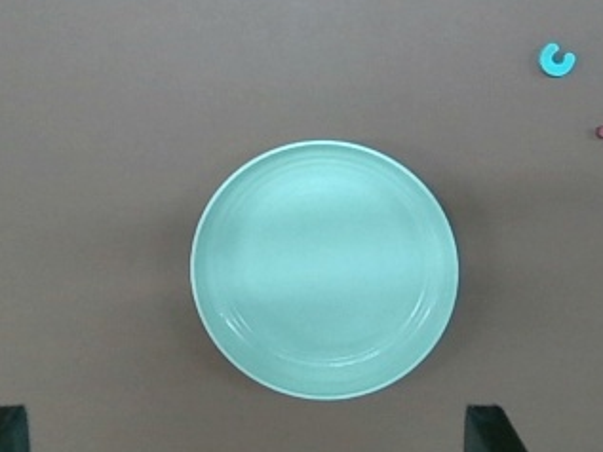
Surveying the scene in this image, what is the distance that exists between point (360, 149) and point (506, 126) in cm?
11.4

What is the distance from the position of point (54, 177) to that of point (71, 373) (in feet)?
0.52

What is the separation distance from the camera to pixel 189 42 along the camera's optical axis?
54.0 centimetres

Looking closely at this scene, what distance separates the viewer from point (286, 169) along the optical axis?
0.55 metres

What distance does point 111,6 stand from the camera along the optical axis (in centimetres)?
53.6

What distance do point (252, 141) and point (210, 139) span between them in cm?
3.2

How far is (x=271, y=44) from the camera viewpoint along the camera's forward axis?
53.8 centimetres

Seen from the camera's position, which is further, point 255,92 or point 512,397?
point 512,397

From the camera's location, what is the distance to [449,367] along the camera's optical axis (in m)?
0.59

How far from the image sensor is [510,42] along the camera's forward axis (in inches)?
20.94

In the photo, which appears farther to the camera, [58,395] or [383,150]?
[58,395]

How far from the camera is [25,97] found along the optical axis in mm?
554

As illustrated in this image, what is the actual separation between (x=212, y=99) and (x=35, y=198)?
159 millimetres

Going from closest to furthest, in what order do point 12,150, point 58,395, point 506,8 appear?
point 506,8 < point 12,150 < point 58,395

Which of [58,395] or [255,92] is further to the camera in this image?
[58,395]

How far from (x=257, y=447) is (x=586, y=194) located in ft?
1.06

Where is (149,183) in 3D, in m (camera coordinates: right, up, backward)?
(-0.117, 0.034, -0.565)

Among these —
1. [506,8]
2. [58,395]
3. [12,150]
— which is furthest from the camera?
[58,395]

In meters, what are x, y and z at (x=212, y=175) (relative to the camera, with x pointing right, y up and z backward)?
(-0.068, 0.039, -0.562)

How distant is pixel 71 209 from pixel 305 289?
0.627 feet

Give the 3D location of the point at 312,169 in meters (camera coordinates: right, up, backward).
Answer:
(0.008, 0.043, -0.550)

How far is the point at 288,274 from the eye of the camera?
571 mm

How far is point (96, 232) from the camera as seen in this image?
575mm
